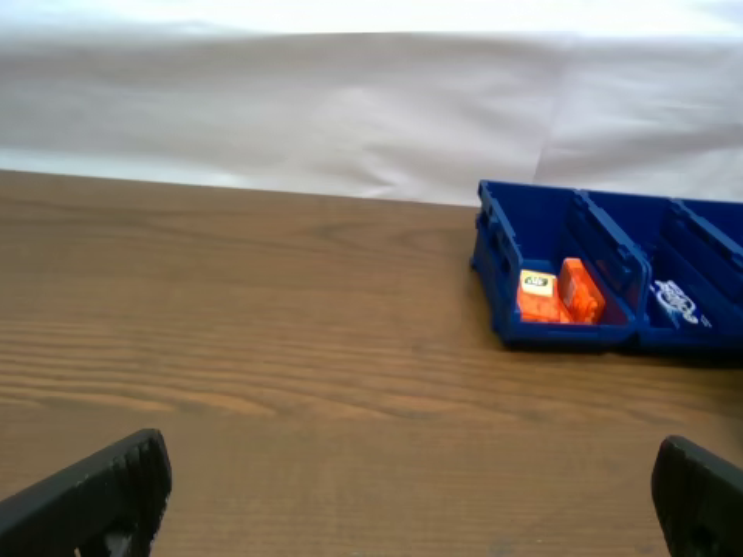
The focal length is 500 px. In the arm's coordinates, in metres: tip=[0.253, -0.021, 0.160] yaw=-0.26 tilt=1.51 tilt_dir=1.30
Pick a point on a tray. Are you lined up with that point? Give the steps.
Tray: at (503, 287)
Spot straight below the gripper: below the picture
Gap right in the picture ≈ 0.078 m
Gap up in the picture ≈ 0.276 m
Picture right, in the arm's axes = (cos(yaw), sin(yaw)) = (cos(-0.26), sin(-0.26)) = (0.966, -0.257)
Picture up, in the arm's axes = (-sin(yaw), cos(yaw)) = (0.257, 0.966)
Move = gap right · picture right + gap up · picture up = 0.078 · (0.966, -0.257) + 0.276 · (0.257, 0.966) = (0.146, 0.247) m
Goal = tip + move = (0.253, -0.021) + (0.146, 0.247) = (0.399, 0.226) m
Length of the move = √(0.146² + 0.247²) = 0.287 m
Lined up (within 0.02 m)? 0.287 ≥ 0.02, so no
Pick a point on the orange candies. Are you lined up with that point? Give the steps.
Orange candies: at (559, 294)
Spot straight below the gripper: below the picture
Gap right in the picture ≈ 0.130 m
Gap up in the picture ≈ 0.297 m
Picture right, in the arm's axes = (cos(yaw), sin(yaw)) = (cos(-0.26), sin(-0.26)) = (0.966, -0.257)
Picture up, in the arm's axes = (-sin(yaw), cos(yaw)) = (0.257, 0.966)
Move = gap right · picture right + gap up · picture up = 0.130 · (0.966, -0.257) + 0.297 · (0.257, 0.966) = (0.202, 0.253) m
Goal = tip + move = (0.253, -0.021) + (0.202, 0.253) = (0.455, 0.232) m
Length of the move = √(0.202² + 0.253²) = 0.324 m
Lined up (within 0.02 m)? 0.324 ≥ 0.02, so no
